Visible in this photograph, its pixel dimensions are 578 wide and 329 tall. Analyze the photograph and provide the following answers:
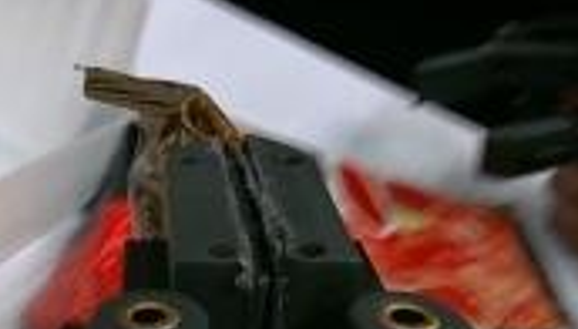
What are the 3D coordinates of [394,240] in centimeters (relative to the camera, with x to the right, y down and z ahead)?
(4.4, 3.2, 32.5)

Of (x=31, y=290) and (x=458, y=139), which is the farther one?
(x=458, y=139)

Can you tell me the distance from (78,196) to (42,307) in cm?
6.0

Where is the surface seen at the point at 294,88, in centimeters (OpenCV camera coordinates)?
(0.2, -4.8, 46.6)

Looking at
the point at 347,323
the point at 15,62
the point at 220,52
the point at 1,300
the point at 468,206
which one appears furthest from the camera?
the point at 220,52

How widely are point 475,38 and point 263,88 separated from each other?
0.951 meters

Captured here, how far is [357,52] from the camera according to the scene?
1.420 meters

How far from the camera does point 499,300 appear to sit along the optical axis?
29.8 centimetres

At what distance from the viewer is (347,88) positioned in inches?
19.67

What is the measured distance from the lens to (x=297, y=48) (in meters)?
0.521

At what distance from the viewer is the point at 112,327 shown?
6.7cm

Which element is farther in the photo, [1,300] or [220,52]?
[220,52]

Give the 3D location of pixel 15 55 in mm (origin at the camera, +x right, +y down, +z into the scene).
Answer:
(-115, -46, 293)

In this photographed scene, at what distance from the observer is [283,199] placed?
3.74 inches

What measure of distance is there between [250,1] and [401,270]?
1.222 m

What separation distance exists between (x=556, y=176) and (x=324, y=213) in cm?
33.7

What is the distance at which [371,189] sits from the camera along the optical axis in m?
0.353

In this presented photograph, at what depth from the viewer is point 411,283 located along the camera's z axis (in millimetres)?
301

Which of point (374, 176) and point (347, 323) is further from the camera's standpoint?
point (374, 176)

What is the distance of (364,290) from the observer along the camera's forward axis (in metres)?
0.084

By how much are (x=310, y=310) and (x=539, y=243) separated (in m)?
0.365

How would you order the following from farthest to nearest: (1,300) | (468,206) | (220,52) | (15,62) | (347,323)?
(220,52)
(468,206)
(15,62)
(1,300)
(347,323)
